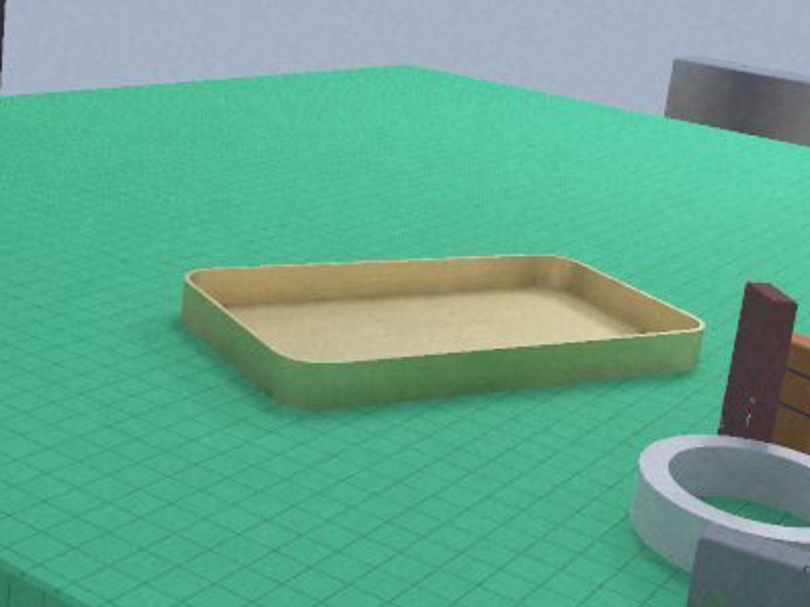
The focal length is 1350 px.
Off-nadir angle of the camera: 73 degrees
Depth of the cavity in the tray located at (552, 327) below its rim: 0.021 m
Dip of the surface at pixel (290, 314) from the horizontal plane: 0 degrees
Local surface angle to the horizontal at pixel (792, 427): 90 degrees
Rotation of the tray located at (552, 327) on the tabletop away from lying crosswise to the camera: 31 degrees
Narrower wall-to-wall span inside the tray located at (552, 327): 0.145 m
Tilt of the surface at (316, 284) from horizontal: 90 degrees
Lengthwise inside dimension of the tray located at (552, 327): 0.269 m
